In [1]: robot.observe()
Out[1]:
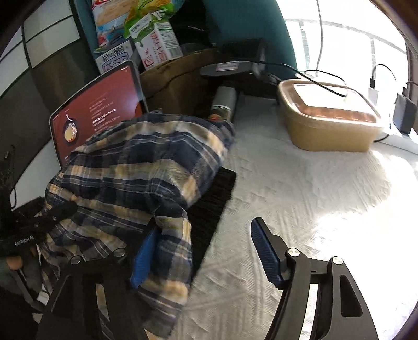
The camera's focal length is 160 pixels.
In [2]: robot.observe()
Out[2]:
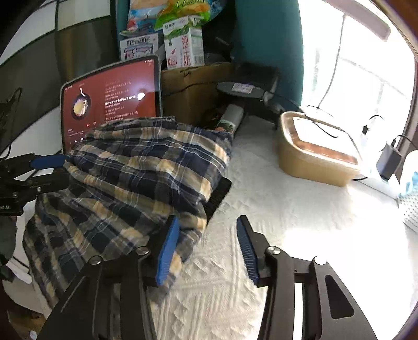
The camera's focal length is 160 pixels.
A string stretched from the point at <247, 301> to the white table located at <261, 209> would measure 0.113 m.
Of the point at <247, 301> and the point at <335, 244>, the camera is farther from the point at <335, 244>.
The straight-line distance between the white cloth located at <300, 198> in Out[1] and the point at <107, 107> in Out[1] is 0.315 m.
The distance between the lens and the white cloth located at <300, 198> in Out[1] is 0.151 m.
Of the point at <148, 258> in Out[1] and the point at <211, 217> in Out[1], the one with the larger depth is the point at <211, 217> in Out[1].
